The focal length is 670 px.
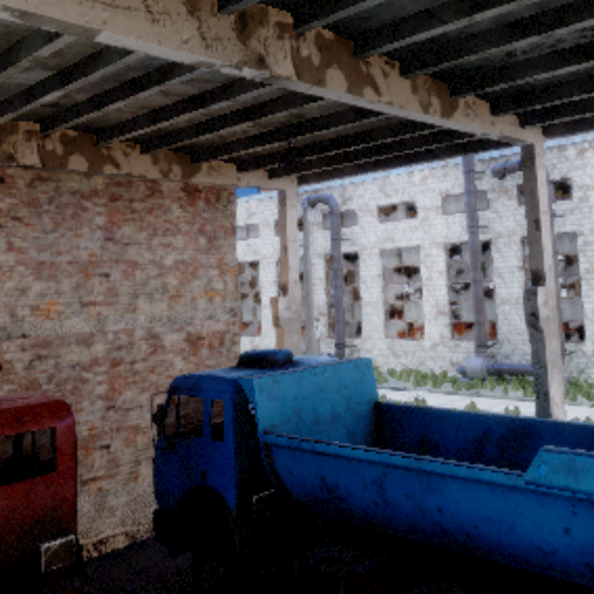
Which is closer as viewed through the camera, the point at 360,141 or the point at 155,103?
the point at 155,103

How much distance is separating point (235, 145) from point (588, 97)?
7146 millimetres

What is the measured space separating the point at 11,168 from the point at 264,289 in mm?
32752

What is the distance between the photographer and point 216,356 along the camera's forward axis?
54.7 feet

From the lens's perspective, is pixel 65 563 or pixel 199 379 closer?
pixel 65 563

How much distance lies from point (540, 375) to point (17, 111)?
1003cm

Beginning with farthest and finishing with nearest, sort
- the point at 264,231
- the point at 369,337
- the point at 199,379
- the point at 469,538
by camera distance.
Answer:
the point at 264,231
the point at 369,337
the point at 199,379
the point at 469,538

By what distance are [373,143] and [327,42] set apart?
490cm

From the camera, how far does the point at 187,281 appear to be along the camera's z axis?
1609 centimetres

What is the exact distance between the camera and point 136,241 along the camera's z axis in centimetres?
1521

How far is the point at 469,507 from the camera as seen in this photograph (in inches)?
319

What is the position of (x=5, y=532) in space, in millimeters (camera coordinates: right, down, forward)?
(-3675, 2916, 9615)

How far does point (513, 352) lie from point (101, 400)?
23.1 meters

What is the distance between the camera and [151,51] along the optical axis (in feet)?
22.1

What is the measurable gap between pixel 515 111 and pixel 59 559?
9449 mm

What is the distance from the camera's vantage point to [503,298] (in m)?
32.7

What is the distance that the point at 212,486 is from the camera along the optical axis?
1145 cm

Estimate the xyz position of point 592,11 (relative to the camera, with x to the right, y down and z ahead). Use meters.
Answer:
(3.47, -3.34, 7.12)

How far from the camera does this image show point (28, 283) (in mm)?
13652

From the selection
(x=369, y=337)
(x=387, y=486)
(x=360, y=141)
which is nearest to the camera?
(x=387, y=486)

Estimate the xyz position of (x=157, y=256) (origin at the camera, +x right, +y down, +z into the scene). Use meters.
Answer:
(-3.06, -1.03, 15.56)

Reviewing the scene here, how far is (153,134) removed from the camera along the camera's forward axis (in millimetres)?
13846
